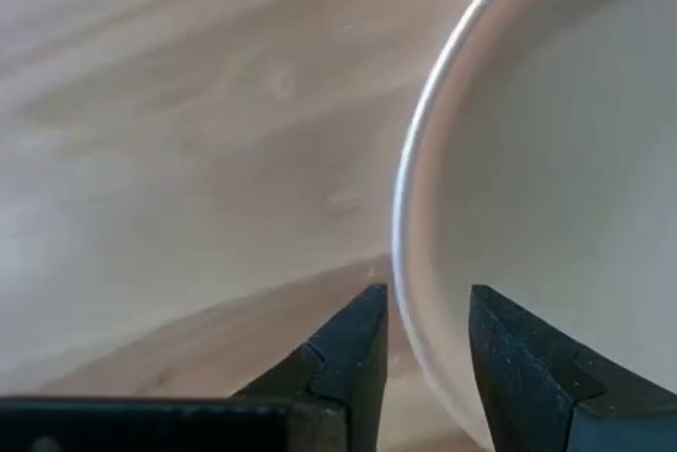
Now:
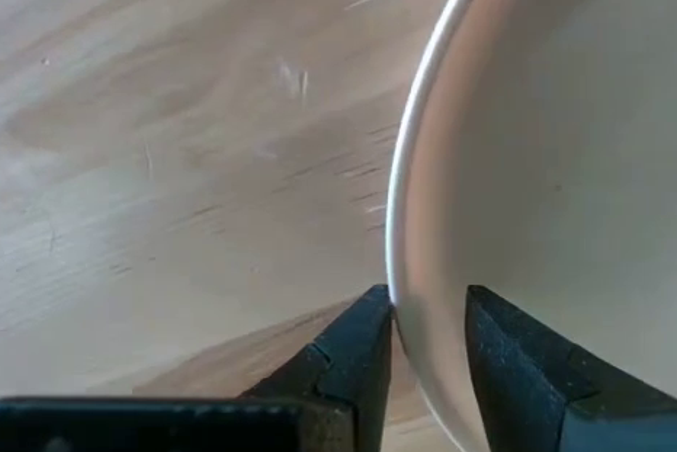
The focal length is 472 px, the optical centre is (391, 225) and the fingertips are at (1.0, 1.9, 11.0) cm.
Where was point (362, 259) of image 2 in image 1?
[345, 236]
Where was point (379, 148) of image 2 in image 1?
[368, 143]
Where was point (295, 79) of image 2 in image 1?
[288, 83]
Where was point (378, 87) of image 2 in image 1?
[364, 93]
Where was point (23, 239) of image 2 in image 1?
[18, 209]
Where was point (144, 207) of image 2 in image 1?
[138, 186]
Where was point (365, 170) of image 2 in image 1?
[351, 161]
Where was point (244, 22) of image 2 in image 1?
[246, 34]
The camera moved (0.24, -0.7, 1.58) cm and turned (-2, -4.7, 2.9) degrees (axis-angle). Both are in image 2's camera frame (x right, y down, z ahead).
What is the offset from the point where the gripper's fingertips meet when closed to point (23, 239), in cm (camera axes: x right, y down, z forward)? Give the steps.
Match in image 1: (18, 209)
Lens distortion: small
Without the rotation = (18, 209) rotated by (2, 4.7, -2.9) degrees = (76, 211)
Parallax in x = 76 - 23 = 53 px
Pixels from centre = 76 - 391 = -315 px
Depth = (focal length · move right - pixels from centre · move ahead) / parallax = (472 · 0.24 - (-315) · 1.58) / 53 = (113.28 - (-497.7)) / 53 = 610.98 / 53 = 11.5 cm
Right of the camera = (x - centre x) · depth / focal length = (23 - 391) · 11.5 / 472 = -9.0 cm
Down from the camera = (y - centre y) · depth / focal length = (239 - 225) · 11.5 / 472 = 0.3 cm
From the fingertips = (right, down, depth) - fingertips = (-9.0, 0.3, 11.5) - (1.0, 1.9, 11.0) = (-10.0, -1.6, 0.5) cm
Between the fingers? no
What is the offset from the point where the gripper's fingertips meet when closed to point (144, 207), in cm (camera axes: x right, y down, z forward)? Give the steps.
Match in image 1: (138, 186)
Lens distortion: small
Without the rotation = (138, 186) rotated by (2, 4.7, -2.9) degrees = (183, 183)
Parallax in x = 183 - 144 = 39 px
Pixels from centre = 183 - 391 = -208 px
Depth = (focal length · move right - pixels from centre · move ahead) / parallax = (472 · 0.24 - (-208) · 1.58) / 39 = (113.28 - (-328.64)) / 39 = 441.92 / 39 = 11.3 cm
Right of the camera = (x - centre x) · depth / focal length = (144 - 391) · 11.3 / 472 = -5.9 cm
Down from the camera = (y - centre y) · depth / focal length = (207 - 225) · 11.3 / 472 = -0.4 cm
From the fingertips = (right, down, depth) - fingertips = (-5.9, -0.4, 11.3) - (1.0, 1.9, 11.0) = (-6.9, -2.3, 0.3) cm
Between the fingers? no
